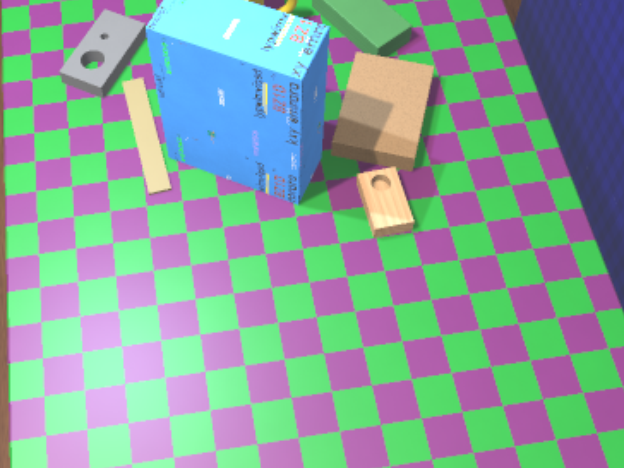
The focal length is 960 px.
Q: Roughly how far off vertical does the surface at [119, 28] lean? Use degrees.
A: 90 degrees
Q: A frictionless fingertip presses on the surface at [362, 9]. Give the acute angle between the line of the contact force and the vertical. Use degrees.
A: 0 degrees
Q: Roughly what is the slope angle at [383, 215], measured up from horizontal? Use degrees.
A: 1 degree
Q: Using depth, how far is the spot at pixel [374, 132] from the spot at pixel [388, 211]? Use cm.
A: 8 centimeters
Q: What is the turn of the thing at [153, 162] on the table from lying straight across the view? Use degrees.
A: 73 degrees
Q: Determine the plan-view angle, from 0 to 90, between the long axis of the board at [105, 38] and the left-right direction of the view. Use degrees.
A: 66 degrees
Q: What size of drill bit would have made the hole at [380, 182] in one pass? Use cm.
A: 2 centimeters
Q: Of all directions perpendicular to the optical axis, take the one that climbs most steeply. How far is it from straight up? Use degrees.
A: 61 degrees
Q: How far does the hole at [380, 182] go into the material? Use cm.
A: 1 centimeter
